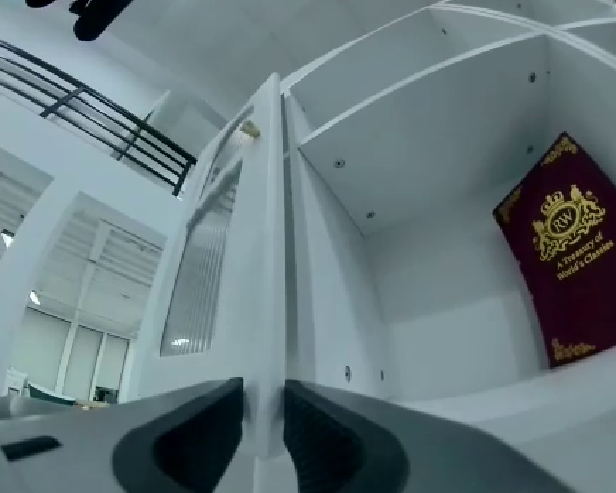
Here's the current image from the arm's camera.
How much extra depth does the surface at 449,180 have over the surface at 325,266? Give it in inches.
Roughly 5.0 in.
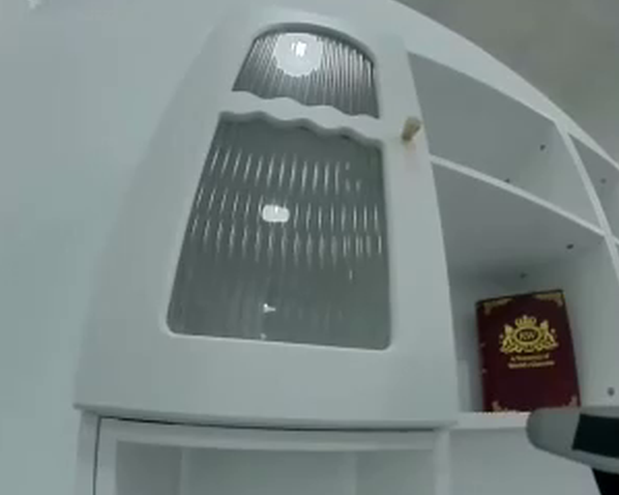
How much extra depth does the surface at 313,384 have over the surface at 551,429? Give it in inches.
Roughly 3.7 in.
